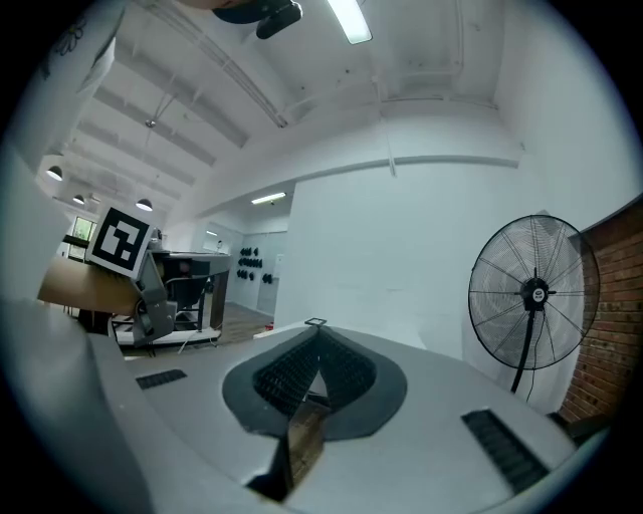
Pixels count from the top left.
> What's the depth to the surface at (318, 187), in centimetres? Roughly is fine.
Around 144 centimetres.
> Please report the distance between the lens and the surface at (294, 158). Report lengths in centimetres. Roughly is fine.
Around 163 centimetres.
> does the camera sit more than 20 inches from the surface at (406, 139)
Yes.
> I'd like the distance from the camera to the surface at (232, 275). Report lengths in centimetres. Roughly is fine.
Around 426 centimetres.
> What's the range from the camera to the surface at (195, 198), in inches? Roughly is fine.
Around 123 inches.
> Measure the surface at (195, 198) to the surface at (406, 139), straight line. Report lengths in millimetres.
Around 4574 millimetres.
